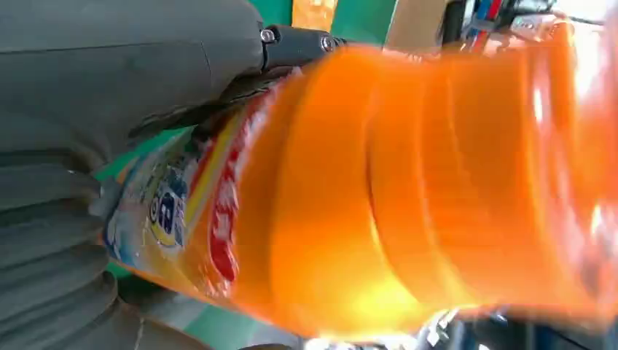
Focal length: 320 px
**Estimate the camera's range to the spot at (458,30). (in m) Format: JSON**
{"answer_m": 0.783}

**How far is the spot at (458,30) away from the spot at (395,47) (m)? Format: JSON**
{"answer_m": 0.153}

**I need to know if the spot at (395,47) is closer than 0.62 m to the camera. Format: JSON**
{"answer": false}

